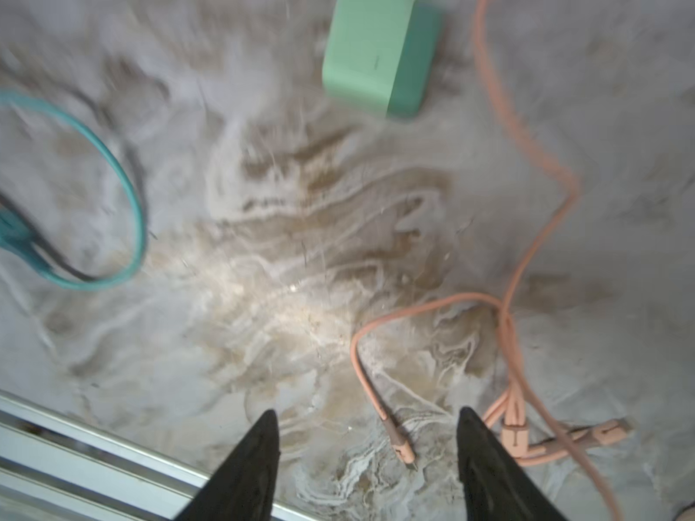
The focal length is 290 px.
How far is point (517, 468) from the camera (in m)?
0.066
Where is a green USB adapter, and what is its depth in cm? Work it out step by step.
Location: (375, 55)
Edges: (327, 39), (432, 64)
Size in pixels = sqrt((432 - 327)**2 + (64 - 39)**2) = 108 px
True size ~ 4.5 cm
Depth = focal length * true size / size in pixels = 290 * 4.5 / 108 = 12.1 cm
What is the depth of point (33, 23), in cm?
14.0
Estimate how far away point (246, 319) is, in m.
0.169
